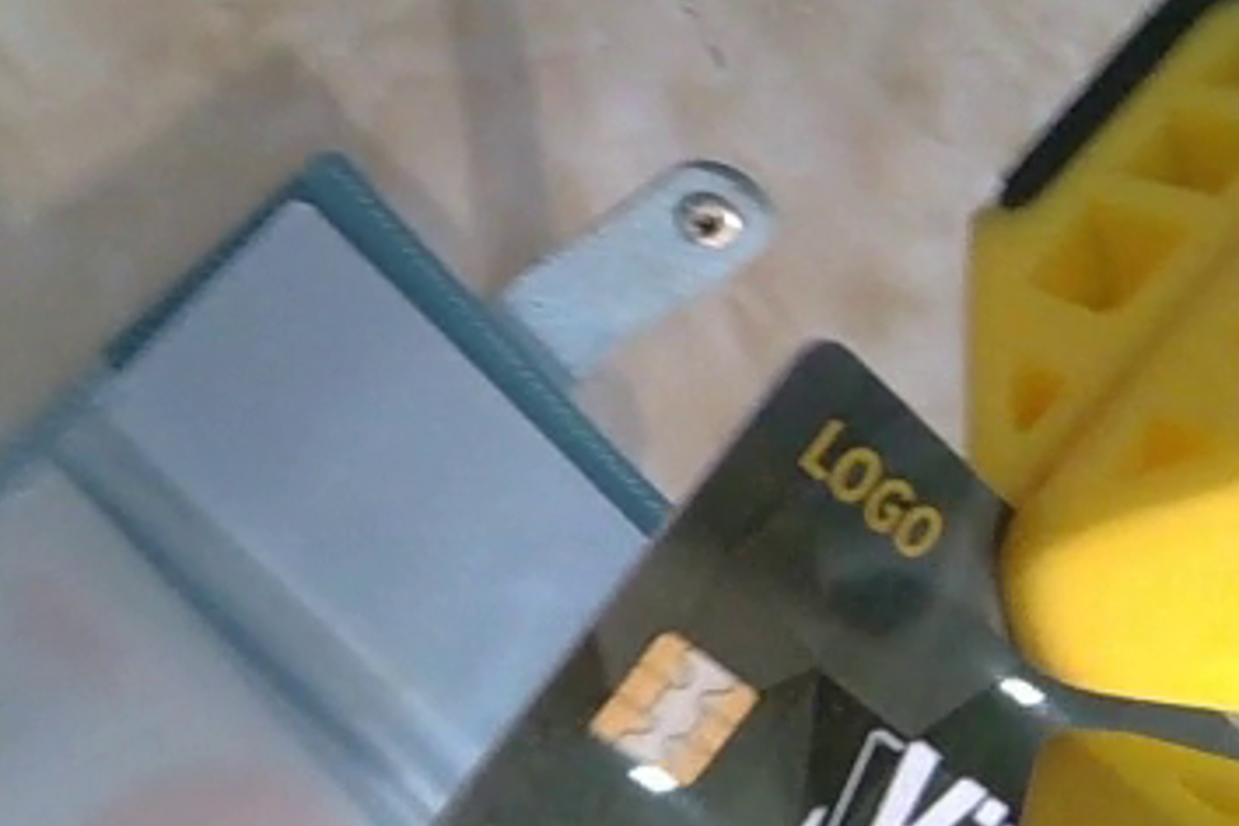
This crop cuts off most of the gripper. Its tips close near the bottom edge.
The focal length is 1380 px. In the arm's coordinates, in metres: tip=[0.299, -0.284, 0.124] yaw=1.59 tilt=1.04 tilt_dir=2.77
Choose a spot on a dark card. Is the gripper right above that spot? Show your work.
Dark card: at (736, 824)
Spot straight below the gripper: (461, 797)
Offset right in the picture ≈ 0.020 m
Offset up in the picture ≈ 0.000 m
Picture right, in the arm's axes = (cos(yaw), sin(yaw)) = (cos(1.59), sin(1.59)) = (-0.019, 1.000)
Picture up, in the arm's axes = (-sin(yaw), cos(yaw)) = (-1.000, -0.019)
Move = offset right · picture right + offset up · picture up = 0.020 · (-0.019, 1.000) + 0.000 · (-1.000, -0.019) = (0.000, 0.020) m
Goal = tip + move = (0.299, -0.284) + (0.000, 0.020) = (0.299, -0.264) m
Distance to move = √(0.000² + 0.020²) = 0.02000 m
Lined up (within 0.02 m)? 0.02000 ≥ 0.02, so no
